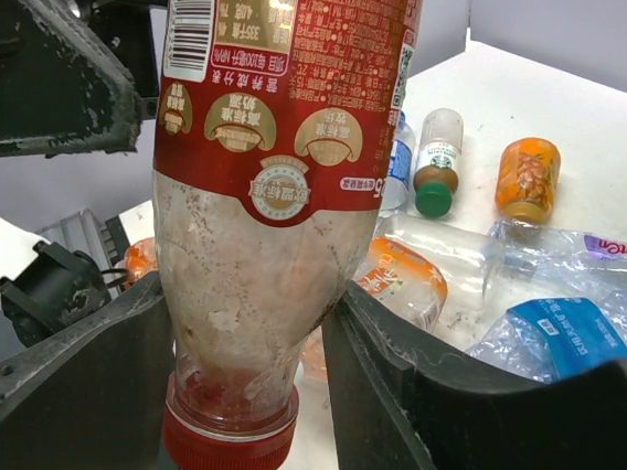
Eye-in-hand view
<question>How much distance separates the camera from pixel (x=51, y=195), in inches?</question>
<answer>26.3 in.</answer>
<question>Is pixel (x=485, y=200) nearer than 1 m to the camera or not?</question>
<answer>Yes.</answer>
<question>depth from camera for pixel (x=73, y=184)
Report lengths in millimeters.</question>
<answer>677 mm.</answer>
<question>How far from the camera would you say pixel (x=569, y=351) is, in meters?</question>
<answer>0.406 m.</answer>
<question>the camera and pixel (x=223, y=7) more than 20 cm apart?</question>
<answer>No.</answer>
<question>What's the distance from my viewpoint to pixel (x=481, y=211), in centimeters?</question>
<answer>58.8 cm.</answer>
